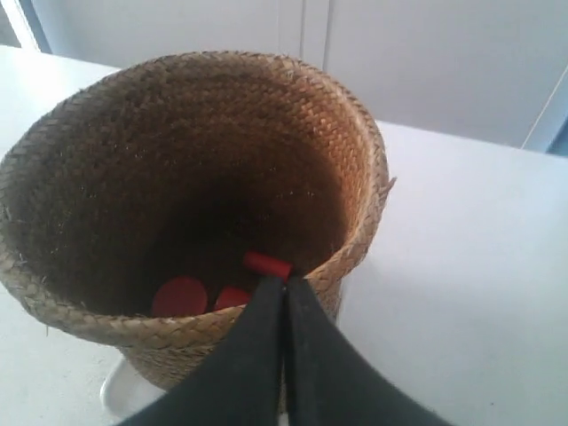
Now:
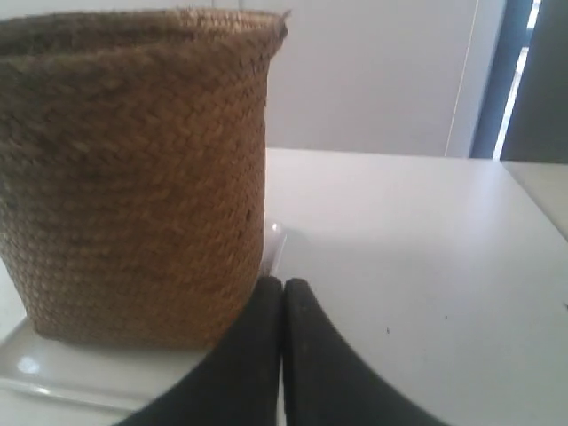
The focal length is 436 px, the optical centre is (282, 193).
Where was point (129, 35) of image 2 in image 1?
[218, 80]
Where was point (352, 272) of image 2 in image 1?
[413, 334]
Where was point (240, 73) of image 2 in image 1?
[335, 287]
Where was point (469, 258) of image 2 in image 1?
[534, 335]
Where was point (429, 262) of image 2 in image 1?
[492, 333]
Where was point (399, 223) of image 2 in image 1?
[471, 268]
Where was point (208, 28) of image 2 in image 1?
[302, 87]
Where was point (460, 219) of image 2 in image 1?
[536, 274]
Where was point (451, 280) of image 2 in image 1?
[508, 363]
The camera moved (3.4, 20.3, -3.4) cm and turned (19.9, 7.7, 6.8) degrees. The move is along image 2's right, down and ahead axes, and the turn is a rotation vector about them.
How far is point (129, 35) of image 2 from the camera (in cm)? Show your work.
Match in image 1: (218, 80)
Lens distortion: small
Without the rotation = (218, 80) rotated by (-19.9, -7.7, -6.8) degrees = (154, 245)
Disparity in y = 245 - 35 = 210 px
Pixels from centre = 245 - 193 = 52 px
Depth = (focal length * move down - pixels from centre * move ahead) / disparity = (436 * 20.3 - 52 * (-3.4)) / 210 = (8850.8 - (-176.8)) / 210 = 9027.6 / 210 = 43.0 cm
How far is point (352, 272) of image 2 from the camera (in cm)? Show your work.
Match in image 1: (413, 334)
Lens distortion: small
Without the rotation = (413, 334) rotated by (-19.9, -7.7, -6.8) degrees = (397, 504)
Disparity in y = 504 - 272 = 232 px
Pixels from centre = 504 - 193 = 311 px
Depth = (focal length * move down - pixels from centre * move ahead) / disparity = (436 * 20.3 - 311 * (-3.4)) / 232 = (8850.8 - (-1057.4)) / 232 = 9908.2 / 232 = 42.7 cm
